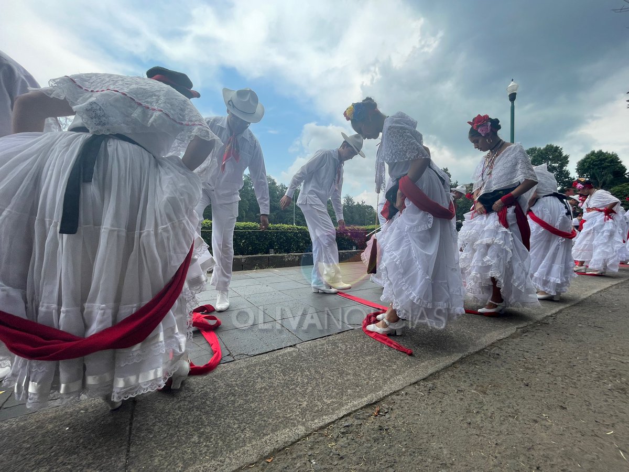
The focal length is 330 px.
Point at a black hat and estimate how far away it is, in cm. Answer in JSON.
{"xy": [173, 81], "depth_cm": 172.7}
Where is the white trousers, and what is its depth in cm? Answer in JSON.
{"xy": [220, 235], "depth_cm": 281.3}
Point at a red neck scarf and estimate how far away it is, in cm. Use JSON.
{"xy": [230, 151], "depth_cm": 276.1}
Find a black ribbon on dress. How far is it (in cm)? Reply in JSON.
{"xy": [82, 177], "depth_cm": 134.1}
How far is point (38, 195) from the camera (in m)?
1.342
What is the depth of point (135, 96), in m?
1.442
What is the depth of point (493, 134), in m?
2.811
